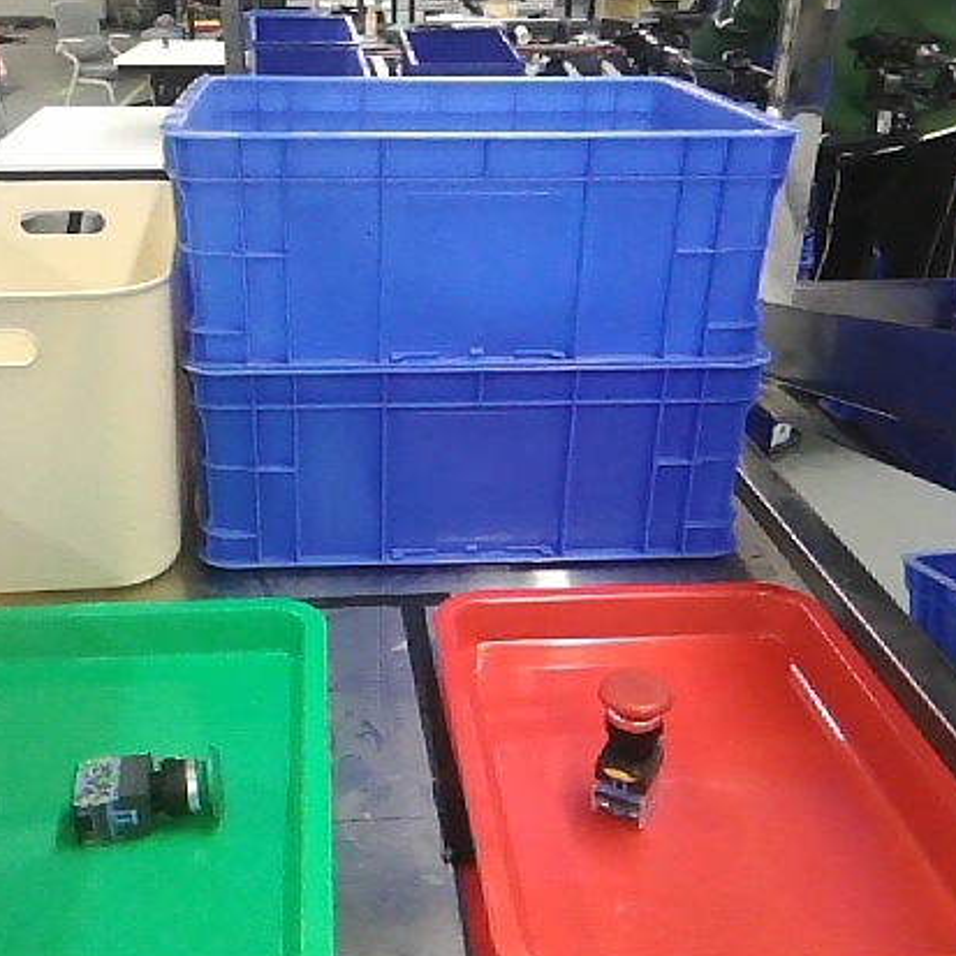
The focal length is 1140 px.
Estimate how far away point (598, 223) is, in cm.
77.0
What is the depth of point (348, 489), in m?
0.845
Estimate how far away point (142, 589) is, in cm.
84.4
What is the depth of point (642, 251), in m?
0.784
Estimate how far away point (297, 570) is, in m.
0.863
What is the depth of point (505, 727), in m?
0.699
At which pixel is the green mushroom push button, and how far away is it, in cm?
(112, 795), 60.6 cm
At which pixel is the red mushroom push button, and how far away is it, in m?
(635, 702), 0.596 m
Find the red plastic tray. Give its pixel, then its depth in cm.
(795, 834), 61.8 cm
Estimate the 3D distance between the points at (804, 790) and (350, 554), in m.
0.367
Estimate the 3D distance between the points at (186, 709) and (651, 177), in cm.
46.3
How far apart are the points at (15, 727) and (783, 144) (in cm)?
62.6
